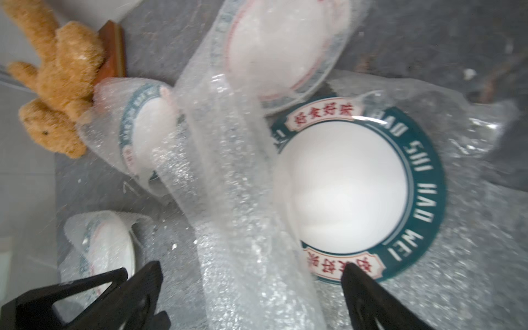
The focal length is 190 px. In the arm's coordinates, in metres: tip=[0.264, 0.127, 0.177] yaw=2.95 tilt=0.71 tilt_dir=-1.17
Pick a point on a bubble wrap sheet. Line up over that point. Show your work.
Bubble wrap sheet: pixel (464, 286)
Spot straight below the gripper: (312, 221)
Offset right in the picture ≈ 0.142 m
Offset up in the picture ≈ -0.048 m
Picture right, in the arm's axes = (cos(yaw), sin(yaw)) = (cos(2.95), sin(2.95)) = (-0.982, 0.190)
Picture up, in the arm's axes = (-sin(yaw), cos(yaw)) = (-0.190, -0.982)
Move = offset right * picture right + offset up * picture up = 0.142 * (-0.982, 0.190) + (-0.048) * (-0.190, -0.982) = (-0.130, 0.074) m
Target = tip + move = (0.264, 0.127) + (-0.130, 0.074) = (0.134, 0.201) m
Distance to move = sqrt((-0.130)^2 + 0.074^2) = 0.150 m
Lined up already (within 0.02 m)? 0.150 >= 0.02, so no
